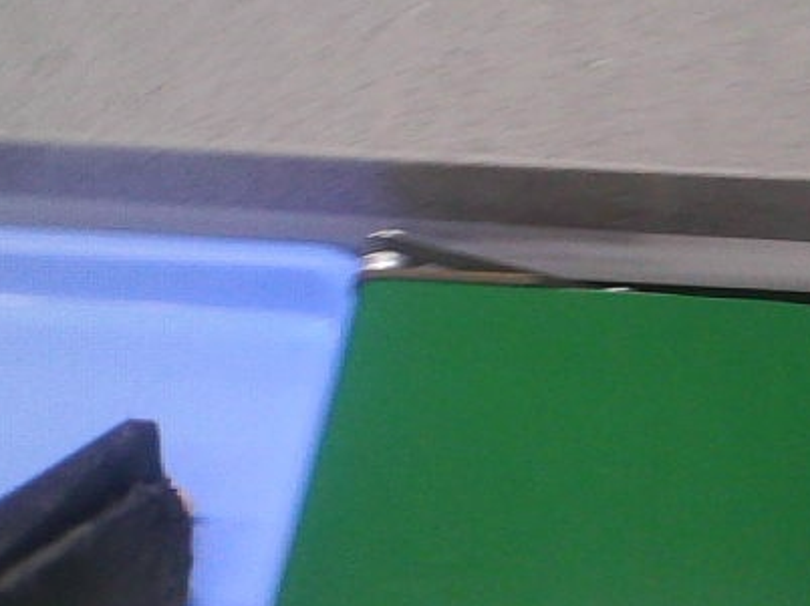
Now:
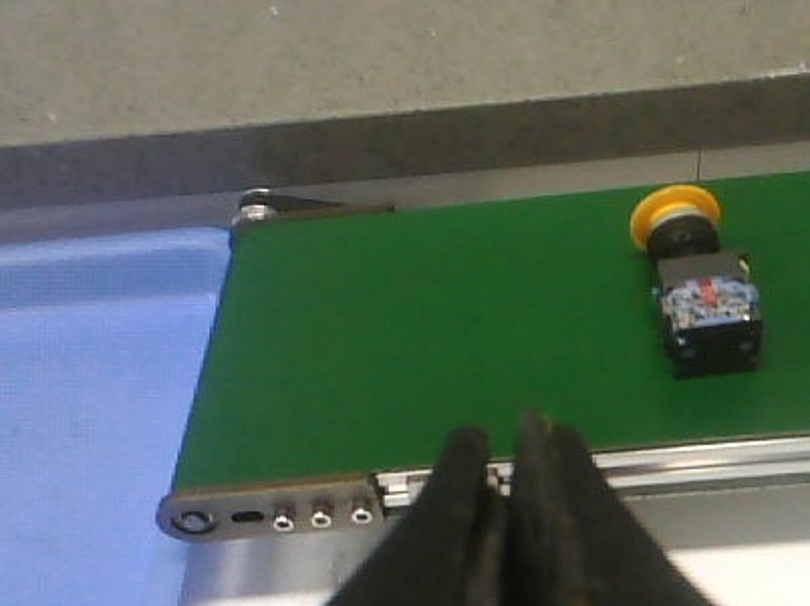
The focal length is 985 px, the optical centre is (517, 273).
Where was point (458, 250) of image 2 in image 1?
[613, 353]
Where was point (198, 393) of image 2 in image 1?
[300, 499]
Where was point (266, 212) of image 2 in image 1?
[396, 262]
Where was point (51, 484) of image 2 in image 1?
hidden
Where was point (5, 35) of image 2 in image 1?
out of view
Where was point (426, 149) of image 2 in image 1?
[581, 208]
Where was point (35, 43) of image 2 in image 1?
[154, 14]
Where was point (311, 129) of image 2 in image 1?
[454, 171]
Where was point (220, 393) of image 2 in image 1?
[326, 505]
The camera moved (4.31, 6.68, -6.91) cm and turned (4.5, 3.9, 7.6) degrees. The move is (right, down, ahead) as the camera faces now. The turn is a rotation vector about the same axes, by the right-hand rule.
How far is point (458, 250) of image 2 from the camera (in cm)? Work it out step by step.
Same point in image 1: (613, 353)
Lens distortion: small
Without the rotation = (613, 353) rotated by (-4.5, -3.9, -7.6) degrees = (561, 422)
Disparity in y = 422 - 250 = 172 px
Pixels from centre = 422 - 273 = 149 px
Depth = (focal length · move down - pixels from centre · move ahead) / disparity = (985 · 6.68 - 149 · (-6.91)) / 172 = (6579.8 - (-1029.59)) / 172 = 7609.39 / 172 = 44.2 cm
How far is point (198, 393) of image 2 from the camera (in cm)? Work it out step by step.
Same point in image 1: (300, 499)
Lens distortion: small
Without the rotation = (300, 499) rotated by (-4.5, -3.9, -7.6) degrees = (261, 619)
Disparity in y = 619 - 393 = 226 px
Pixels from centre = 619 - 273 = 346 px
Depth = (focal length · move down - pixels from centre · move ahead) / disparity = (985 · 6.68 - 346 · (-6.91)) / 226 = (6579.8 - (-2390.86)) / 226 = 8970.66 / 226 = 39.7 cm
